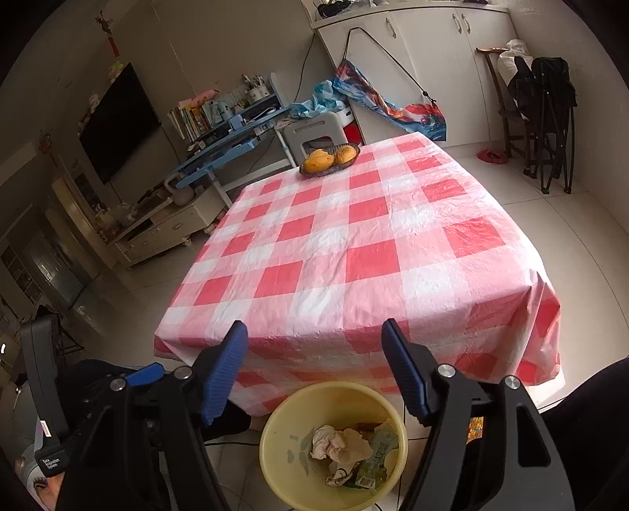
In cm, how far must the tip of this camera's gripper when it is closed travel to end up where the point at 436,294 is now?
11.3

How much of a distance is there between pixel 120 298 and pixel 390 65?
285.6 cm

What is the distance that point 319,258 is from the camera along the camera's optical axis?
0.284m

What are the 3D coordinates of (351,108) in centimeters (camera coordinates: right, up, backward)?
(19.9, 83.4, -109.0)

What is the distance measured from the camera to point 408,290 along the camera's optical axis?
19.8 centimetres

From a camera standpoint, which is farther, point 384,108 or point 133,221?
point 133,221

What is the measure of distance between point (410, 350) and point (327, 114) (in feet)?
4.108

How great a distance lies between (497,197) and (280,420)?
1144 mm

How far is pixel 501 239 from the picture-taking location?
0.184 m

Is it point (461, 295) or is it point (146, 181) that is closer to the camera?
point (461, 295)

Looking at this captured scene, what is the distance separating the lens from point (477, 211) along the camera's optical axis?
0.226 meters

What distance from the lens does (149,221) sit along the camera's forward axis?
69.68 inches

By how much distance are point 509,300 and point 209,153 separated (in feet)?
4.554

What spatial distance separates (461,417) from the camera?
0.050 m

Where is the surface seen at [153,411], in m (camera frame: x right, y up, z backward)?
(-0.058, -0.054, -0.061)

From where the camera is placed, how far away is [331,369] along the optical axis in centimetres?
27.9

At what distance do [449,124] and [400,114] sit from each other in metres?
0.314

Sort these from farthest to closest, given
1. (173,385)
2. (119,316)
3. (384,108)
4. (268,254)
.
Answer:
(119,316) > (384,108) > (268,254) > (173,385)

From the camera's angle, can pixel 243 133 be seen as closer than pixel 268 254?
No

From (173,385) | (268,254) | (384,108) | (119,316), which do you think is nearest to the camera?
(173,385)

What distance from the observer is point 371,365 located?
0.851 feet

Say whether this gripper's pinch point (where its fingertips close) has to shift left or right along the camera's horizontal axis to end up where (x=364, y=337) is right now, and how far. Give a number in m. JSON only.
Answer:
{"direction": "right", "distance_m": 0.043}

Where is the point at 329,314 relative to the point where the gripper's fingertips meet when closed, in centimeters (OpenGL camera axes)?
(1.2, -0.9, -8.6)

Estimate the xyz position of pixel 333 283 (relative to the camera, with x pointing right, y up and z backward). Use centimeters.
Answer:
(1.9, -1.9, -24.4)

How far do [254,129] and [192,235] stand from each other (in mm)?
1150

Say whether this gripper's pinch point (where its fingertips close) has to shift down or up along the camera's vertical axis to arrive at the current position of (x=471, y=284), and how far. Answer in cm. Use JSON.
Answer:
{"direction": "up", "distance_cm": 2.0}

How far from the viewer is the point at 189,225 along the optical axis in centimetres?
160.4
